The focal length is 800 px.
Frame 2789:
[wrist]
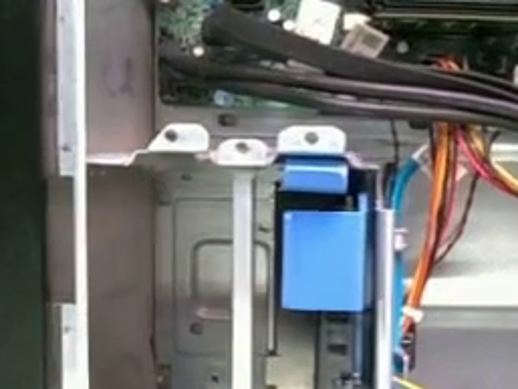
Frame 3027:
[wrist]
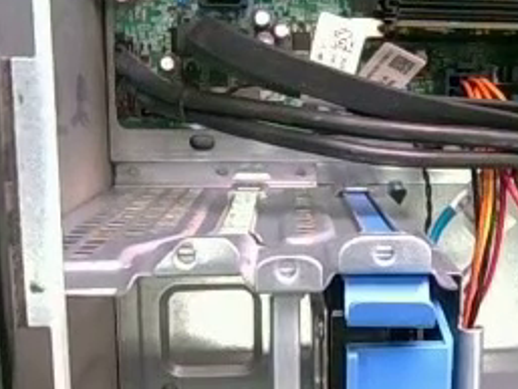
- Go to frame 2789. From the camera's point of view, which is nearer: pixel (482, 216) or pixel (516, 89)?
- pixel (516, 89)
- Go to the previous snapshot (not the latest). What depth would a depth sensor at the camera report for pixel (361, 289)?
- 20.7 centimeters
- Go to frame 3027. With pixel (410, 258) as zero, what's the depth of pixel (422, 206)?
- 14.6 centimeters
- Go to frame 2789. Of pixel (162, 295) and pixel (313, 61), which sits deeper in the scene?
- pixel (162, 295)
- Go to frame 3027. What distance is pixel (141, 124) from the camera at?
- 28.9 centimeters
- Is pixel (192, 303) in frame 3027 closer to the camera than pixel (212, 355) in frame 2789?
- yes
